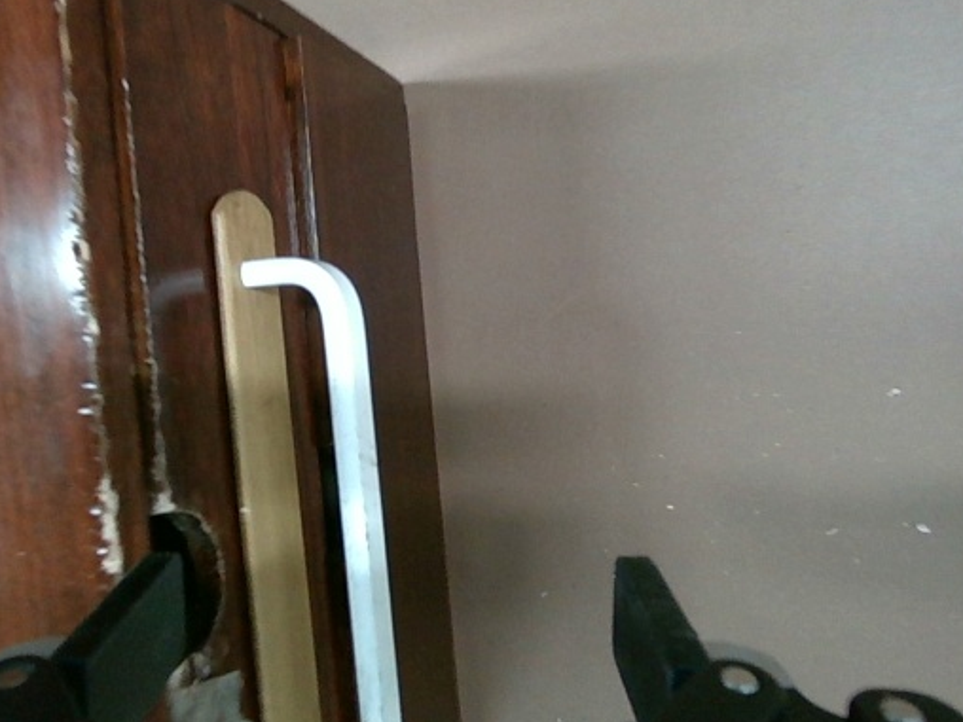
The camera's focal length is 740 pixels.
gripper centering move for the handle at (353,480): Left 0.6 inches / up 0.6 inches
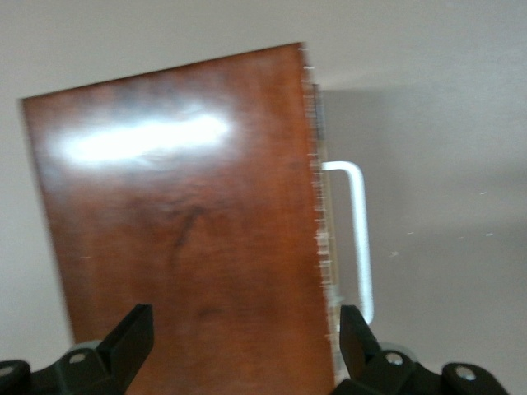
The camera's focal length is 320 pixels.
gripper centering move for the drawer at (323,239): Right 2.1 inches / up 1.0 inches
